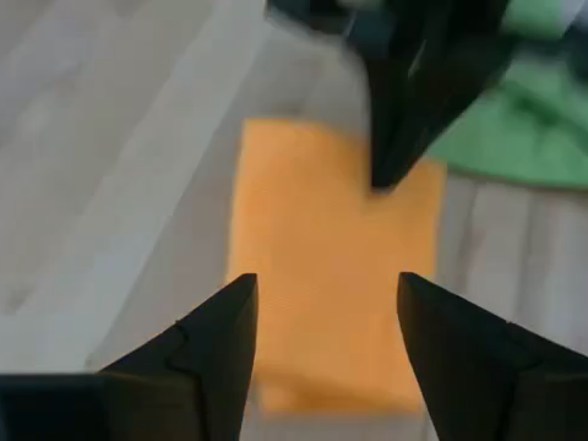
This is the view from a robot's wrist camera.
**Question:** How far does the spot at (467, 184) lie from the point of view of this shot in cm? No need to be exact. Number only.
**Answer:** 30

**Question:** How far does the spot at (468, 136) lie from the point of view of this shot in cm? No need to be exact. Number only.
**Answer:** 30

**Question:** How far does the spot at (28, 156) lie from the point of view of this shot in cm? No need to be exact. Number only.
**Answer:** 24

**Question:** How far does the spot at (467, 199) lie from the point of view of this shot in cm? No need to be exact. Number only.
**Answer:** 29

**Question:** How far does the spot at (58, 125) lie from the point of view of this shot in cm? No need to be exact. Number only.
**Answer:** 25

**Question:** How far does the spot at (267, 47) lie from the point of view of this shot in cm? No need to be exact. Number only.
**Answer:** 30

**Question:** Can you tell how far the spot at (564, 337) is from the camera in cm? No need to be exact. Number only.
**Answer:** 27

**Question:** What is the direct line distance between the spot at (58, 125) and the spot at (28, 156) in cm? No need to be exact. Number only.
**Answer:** 3

